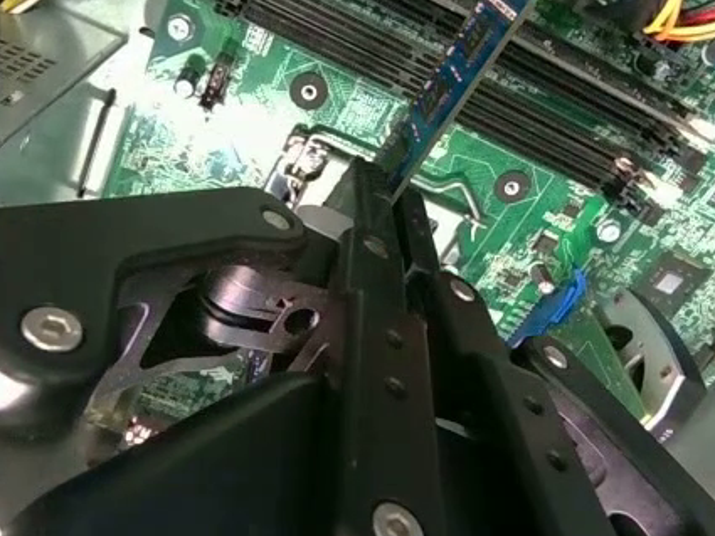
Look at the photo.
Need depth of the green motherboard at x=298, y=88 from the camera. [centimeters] Approximately 20.9 centimeters.
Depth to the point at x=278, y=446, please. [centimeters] Approximately 7.9 centimeters.
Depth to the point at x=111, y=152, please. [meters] Approximately 0.225 meters.
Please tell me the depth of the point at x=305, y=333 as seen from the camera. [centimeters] Approximately 11.9 centimeters.
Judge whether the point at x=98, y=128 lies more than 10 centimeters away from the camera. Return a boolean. True
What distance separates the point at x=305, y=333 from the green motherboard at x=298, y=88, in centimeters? Approximately 11.3 centimeters.
